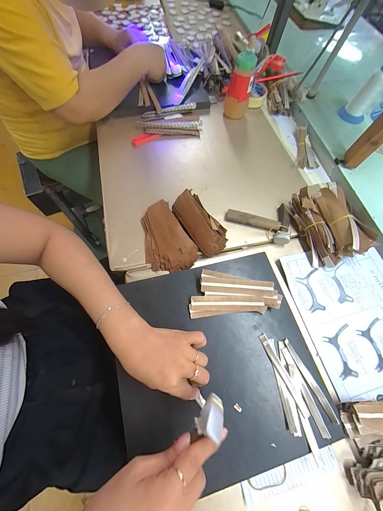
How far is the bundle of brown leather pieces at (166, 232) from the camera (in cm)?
39.0
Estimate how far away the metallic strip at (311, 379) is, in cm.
31.3
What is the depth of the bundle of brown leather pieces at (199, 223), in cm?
40.5
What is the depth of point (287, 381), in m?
0.31
